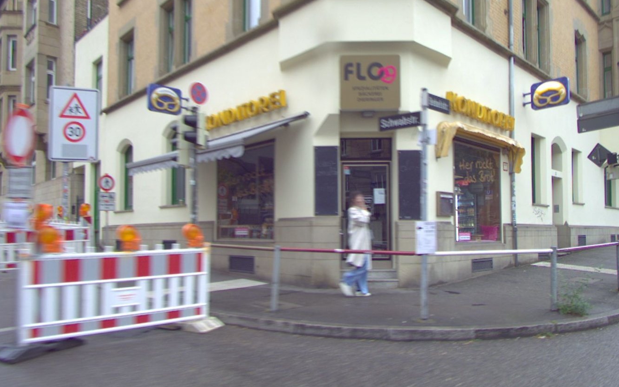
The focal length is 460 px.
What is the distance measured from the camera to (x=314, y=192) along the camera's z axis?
893 cm

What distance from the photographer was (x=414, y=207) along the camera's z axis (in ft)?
28.9

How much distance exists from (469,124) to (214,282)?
19.7ft

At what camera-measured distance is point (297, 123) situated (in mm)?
9357

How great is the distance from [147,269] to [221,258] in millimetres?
5407

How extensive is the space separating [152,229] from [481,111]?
31.3ft

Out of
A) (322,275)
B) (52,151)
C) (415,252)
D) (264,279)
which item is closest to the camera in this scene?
(415,252)

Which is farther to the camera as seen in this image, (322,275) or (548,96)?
(548,96)

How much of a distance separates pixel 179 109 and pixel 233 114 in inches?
96.1

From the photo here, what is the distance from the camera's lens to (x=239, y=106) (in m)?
10.6

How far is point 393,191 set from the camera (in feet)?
30.5

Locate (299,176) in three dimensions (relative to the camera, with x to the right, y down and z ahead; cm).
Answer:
(-20, -33, 927)

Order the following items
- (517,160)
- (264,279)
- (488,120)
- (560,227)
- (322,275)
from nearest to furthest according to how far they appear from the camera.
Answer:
(322,275) < (264,279) < (488,120) < (517,160) < (560,227)

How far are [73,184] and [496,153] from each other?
16.8m

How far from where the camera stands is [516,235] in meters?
11.5

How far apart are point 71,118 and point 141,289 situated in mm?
6630

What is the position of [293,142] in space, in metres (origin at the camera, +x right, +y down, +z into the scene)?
(-0.32, -0.99, 9.41)

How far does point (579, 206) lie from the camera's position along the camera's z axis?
15.2m

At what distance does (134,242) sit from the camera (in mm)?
14632

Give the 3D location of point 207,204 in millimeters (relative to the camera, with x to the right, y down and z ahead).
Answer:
(-2593, 283, 11751)

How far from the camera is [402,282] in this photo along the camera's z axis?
28.4ft

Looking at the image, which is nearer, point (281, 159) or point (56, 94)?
point (281, 159)

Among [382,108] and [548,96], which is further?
[548,96]
